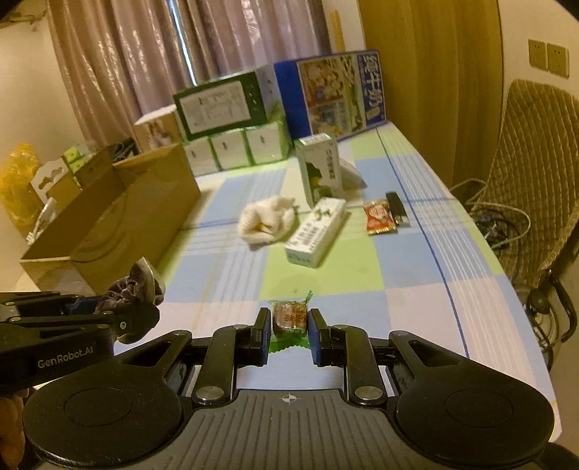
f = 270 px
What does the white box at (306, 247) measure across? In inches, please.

1.9 inches

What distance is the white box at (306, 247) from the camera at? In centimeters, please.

34.0 centimeters

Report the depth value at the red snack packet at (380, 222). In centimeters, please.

37.1 centimeters

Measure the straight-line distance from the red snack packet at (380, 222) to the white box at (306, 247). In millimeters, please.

118 millimeters

